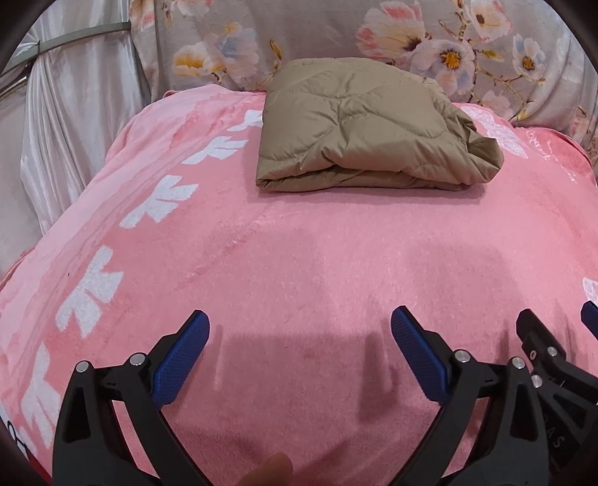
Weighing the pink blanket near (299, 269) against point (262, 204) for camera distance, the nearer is the pink blanket near (299, 269).
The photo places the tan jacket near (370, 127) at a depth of 19 cm.
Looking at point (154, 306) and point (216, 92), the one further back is point (216, 92).
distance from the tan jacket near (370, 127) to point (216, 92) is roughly 59 cm
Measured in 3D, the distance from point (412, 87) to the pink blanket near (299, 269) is 26 cm.
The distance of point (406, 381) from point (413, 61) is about 66 cm.
